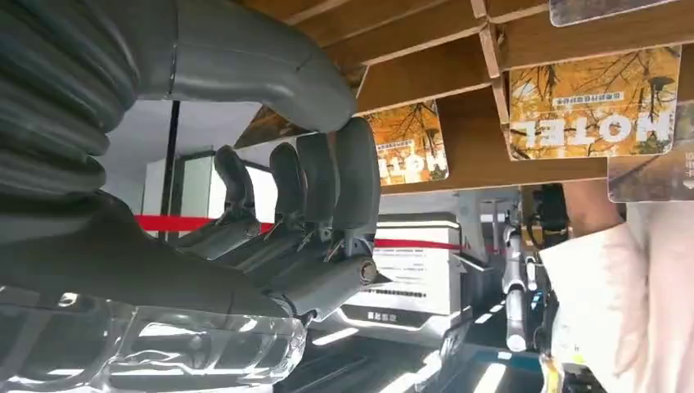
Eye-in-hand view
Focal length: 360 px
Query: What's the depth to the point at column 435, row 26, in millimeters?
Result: 123
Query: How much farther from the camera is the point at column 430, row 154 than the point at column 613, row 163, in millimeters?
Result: 36
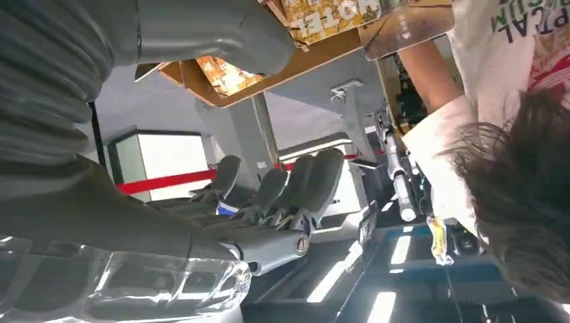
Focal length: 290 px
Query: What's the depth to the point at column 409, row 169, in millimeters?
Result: 1977
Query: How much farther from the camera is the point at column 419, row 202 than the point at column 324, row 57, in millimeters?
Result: 1706
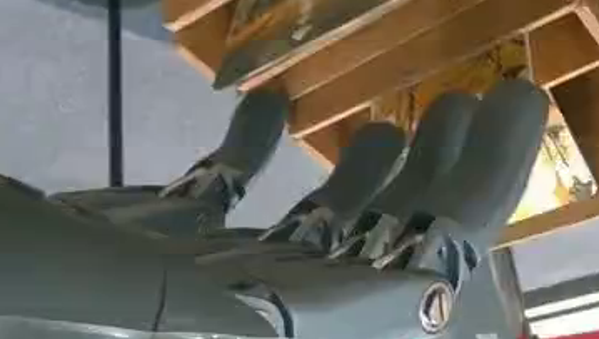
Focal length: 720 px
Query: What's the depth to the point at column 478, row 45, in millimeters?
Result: 198
